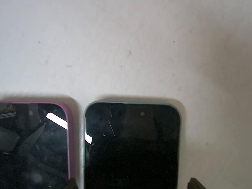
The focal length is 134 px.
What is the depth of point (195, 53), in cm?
10.5
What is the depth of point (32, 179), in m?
0.105
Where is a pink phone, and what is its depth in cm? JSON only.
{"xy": [23, 159], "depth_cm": 10.4}
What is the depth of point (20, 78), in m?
0.105
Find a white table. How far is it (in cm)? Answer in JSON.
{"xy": [123, 44], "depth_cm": 10.4}
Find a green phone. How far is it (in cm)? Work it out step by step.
Pixel: (132, 159)
Edges: (84, 166), (178, 167)
Size in the image = sqrt((178 - 84)**2 + (167 - 166)**2) = 94 px
Real size ~ 7.3 cm
Distance from the camera = focal length * real size / size in the image = 134 * 7.3 / 94 = 10.4 cm
